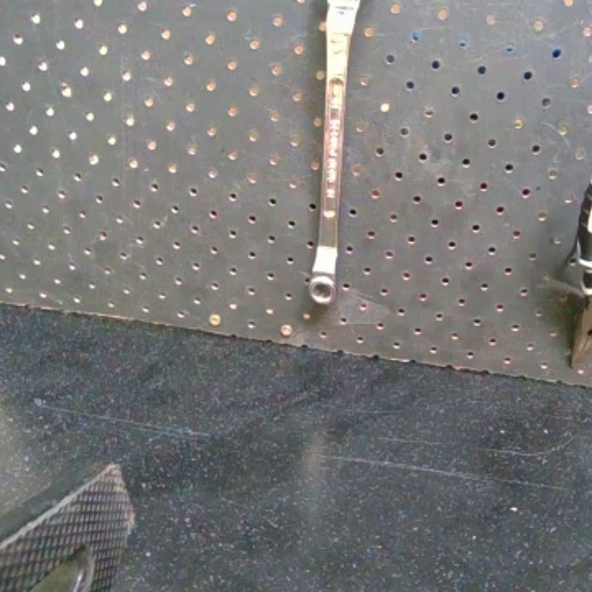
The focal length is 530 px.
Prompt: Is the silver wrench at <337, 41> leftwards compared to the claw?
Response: yes

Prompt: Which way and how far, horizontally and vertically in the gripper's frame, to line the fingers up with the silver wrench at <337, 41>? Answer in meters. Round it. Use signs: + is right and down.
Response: [-0.03, -0.07]

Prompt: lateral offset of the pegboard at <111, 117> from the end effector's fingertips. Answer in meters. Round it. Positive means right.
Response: -0.18

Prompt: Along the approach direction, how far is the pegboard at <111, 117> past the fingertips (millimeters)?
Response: 261

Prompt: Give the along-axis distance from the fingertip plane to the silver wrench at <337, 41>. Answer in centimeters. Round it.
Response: 24

